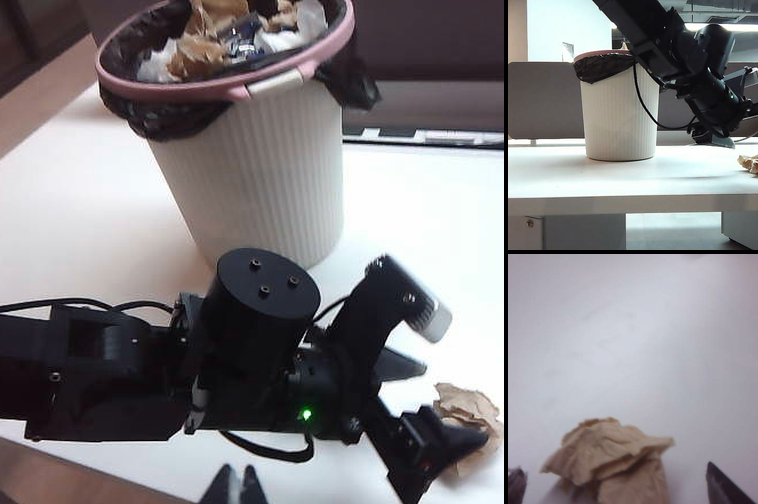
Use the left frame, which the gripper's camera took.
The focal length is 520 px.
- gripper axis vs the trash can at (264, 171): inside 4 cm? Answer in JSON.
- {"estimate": false}
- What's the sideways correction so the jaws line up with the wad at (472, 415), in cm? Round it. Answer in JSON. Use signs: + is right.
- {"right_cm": 16}
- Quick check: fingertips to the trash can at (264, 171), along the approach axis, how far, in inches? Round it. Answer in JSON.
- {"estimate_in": 16}
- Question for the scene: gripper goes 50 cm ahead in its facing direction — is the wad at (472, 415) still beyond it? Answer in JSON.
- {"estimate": false}
